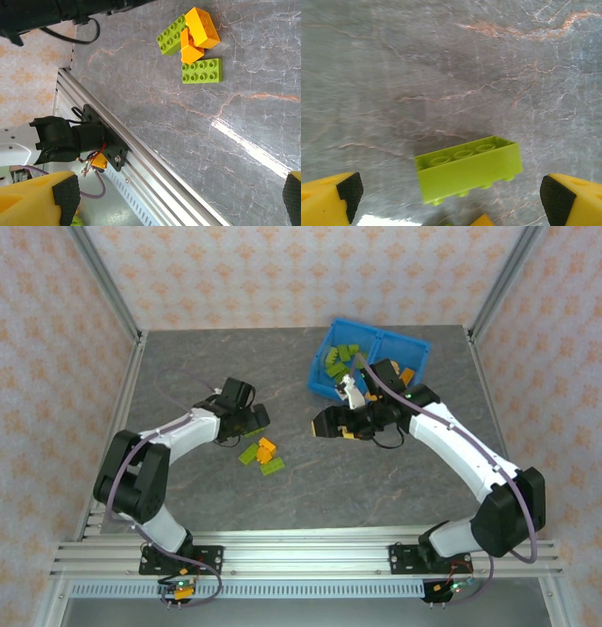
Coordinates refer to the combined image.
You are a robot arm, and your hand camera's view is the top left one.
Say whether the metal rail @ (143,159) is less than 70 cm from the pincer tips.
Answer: yes
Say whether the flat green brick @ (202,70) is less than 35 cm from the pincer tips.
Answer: yes
